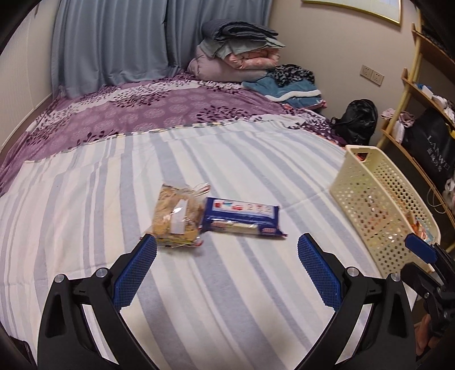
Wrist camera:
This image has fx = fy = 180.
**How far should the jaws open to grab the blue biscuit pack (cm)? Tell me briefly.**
About 4.7cm across.

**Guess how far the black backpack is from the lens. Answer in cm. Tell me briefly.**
Close to 71.7cm.

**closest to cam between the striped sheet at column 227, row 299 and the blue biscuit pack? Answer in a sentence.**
The striped sheet is nearer.

